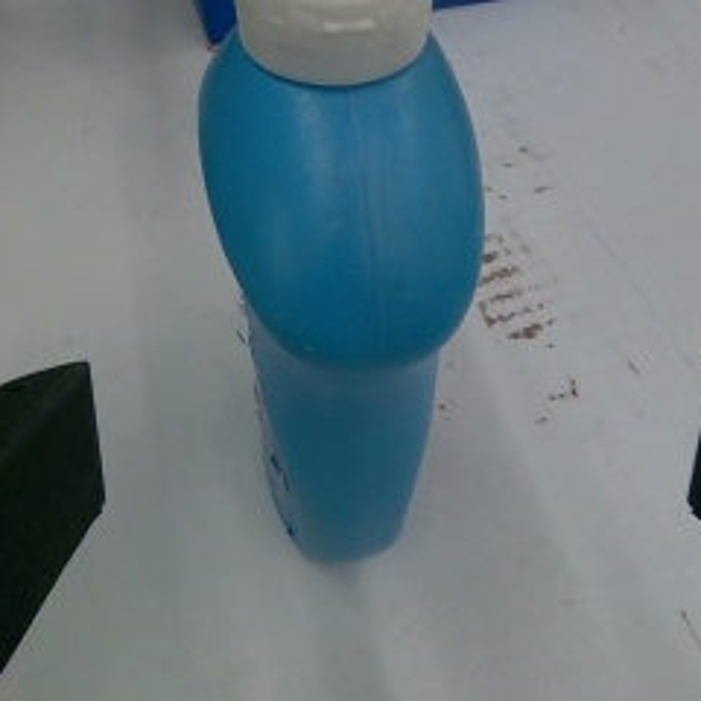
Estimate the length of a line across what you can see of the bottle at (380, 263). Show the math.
Actual size ≈ 4.3 cm
Endpoints: (241, 291), (482, 243)
Apparent size = sqrt((482 - 241)^2 + (291 - 243)^2) = 246 px
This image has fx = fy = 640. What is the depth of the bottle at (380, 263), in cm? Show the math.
Depth = focal length * actual size / apparent size = 640 * 4.3 / 246 = 11.2 cm
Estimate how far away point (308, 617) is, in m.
0.220
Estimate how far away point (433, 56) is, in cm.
10.9
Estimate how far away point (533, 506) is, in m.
0.242
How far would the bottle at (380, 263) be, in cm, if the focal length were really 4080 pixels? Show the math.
Depth = focal length * actual size / apparent size = 4080 * 4.3 / 246 = 71.3 cm
